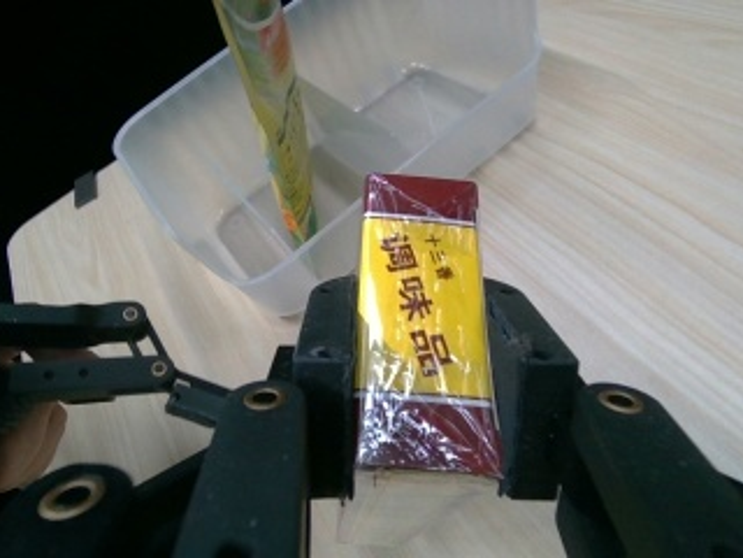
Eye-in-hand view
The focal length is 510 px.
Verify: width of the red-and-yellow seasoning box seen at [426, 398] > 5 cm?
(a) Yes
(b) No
(b)
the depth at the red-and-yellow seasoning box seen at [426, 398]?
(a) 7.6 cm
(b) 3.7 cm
(a)
